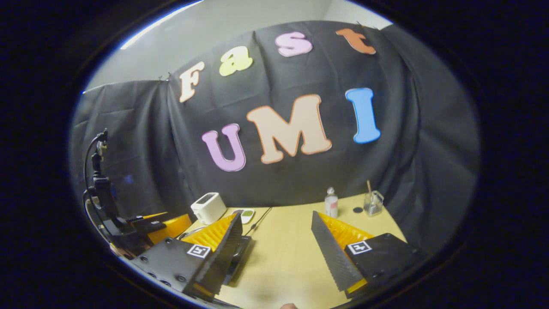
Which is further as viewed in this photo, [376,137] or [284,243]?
[376,137]

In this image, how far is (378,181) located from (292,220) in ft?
1.879

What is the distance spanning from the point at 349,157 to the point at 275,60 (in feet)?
2.341

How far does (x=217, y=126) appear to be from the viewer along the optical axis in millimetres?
752

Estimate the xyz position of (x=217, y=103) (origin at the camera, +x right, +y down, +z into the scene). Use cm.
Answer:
(-34.4, -37.0, 70.8)

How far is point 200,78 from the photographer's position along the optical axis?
2.246 ft

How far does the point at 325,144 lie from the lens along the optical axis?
65.4cm

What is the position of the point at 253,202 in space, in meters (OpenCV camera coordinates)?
(-0.144, 0.339, 0.860)

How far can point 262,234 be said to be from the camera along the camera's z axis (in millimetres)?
582

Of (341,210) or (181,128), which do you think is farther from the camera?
(181,128)

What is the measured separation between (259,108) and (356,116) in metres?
0.503

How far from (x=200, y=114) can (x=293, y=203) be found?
34.48 inches

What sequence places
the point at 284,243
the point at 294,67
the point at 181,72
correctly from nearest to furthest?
the point at 284,243 → the point at 294,67 → the point at 181,72

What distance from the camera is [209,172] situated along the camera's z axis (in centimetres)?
86.8

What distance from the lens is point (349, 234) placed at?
90 millimetres

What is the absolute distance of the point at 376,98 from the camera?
512 mm

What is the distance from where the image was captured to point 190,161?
34.80 inches

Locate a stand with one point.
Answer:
(102, 193)
